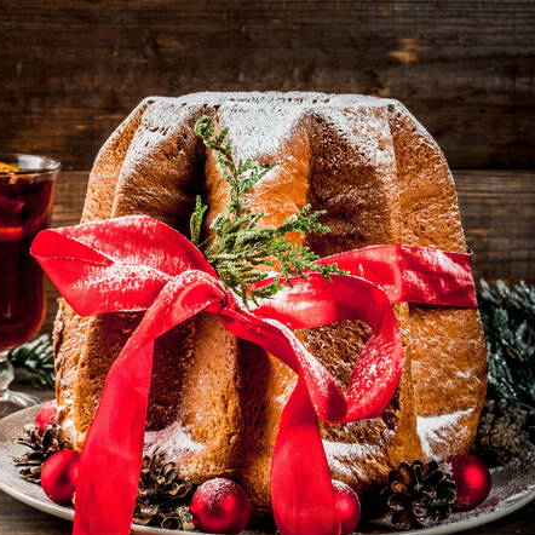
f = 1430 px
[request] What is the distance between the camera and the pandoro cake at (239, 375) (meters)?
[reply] Approximately 0.66 meters.
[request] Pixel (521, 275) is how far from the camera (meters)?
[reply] Approximately 1.00 meters.
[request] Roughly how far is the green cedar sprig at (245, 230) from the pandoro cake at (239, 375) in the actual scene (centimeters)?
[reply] Approximately 7 centimeters.
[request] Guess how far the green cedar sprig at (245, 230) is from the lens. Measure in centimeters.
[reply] Approximately 64 centimeters.
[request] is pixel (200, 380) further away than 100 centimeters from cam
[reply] No.
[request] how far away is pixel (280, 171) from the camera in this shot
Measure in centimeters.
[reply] Approximately 66 centimeters.
